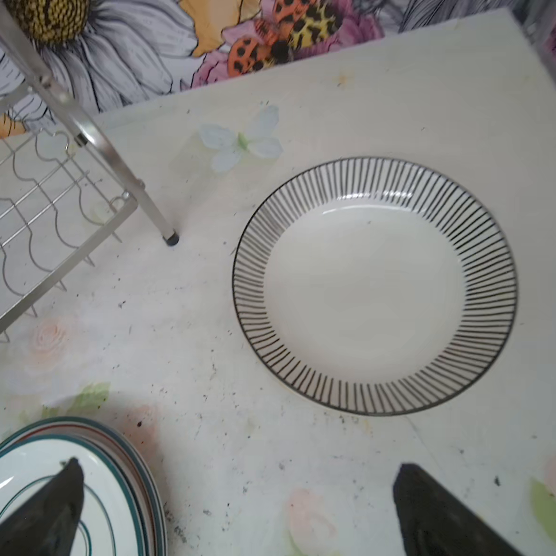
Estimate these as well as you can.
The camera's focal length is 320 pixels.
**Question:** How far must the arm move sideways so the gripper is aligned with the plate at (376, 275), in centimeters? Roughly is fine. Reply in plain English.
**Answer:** The side-to-side move that centers the gripper on the plate at (376, 275) is 12 centimeters right.

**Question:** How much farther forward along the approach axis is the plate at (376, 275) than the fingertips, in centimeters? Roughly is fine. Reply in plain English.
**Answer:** Along where the gripper points, the separation between its tips and the plate at (376, 275) is 19 centimeters.

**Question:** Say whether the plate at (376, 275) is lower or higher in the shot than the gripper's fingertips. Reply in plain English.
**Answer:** In the shot, the plate at (376, 275) appears higher than the gripper's fingertips.

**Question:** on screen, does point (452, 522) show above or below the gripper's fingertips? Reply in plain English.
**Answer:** Point (452, 522) appears below the gripper's fingertips in the photo.

